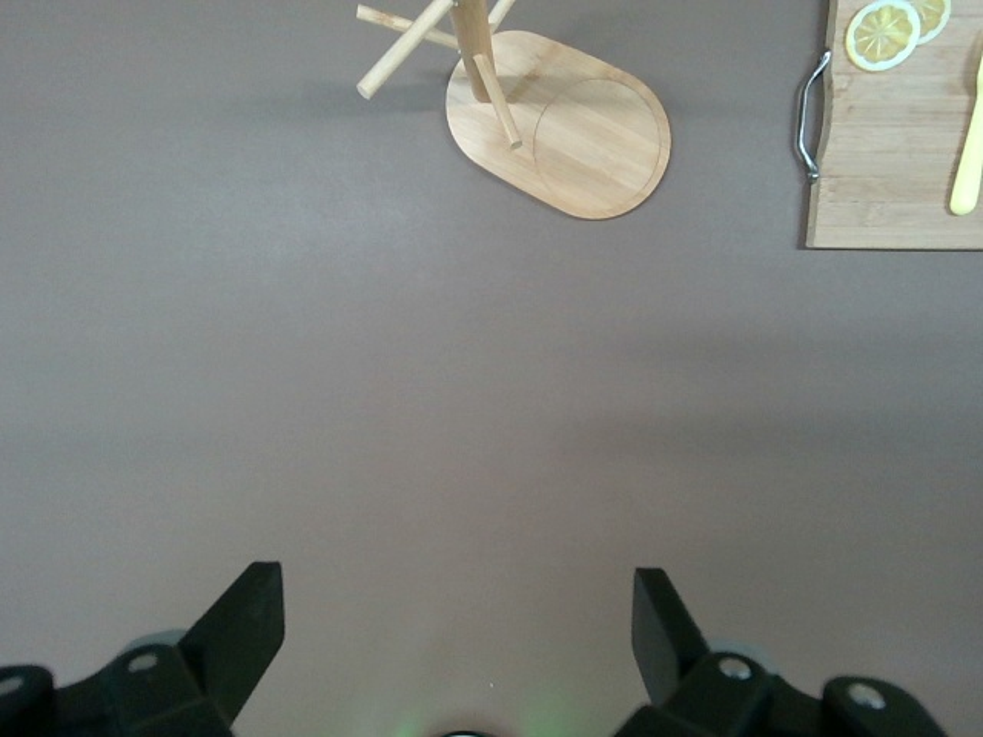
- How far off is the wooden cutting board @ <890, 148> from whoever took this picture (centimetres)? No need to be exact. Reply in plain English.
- The wooden cutting board @ <890, 148> appears at a camera distance of 54 centimeters.
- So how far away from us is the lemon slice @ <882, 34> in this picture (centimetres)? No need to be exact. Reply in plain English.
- Relative to the camera, the lemon slice @ <882, 34> sits at a depth of 52 centimeters.
